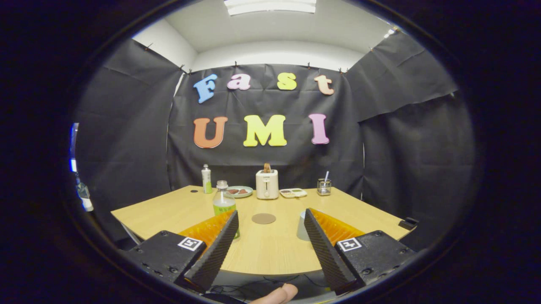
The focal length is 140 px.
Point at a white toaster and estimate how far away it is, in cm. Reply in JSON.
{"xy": [267, 192], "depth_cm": 75.2}
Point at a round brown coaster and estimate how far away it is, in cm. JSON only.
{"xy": [262, 218], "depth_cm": 50.8}
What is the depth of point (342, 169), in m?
1.085
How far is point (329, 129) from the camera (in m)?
1.110
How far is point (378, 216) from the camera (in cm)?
36.2
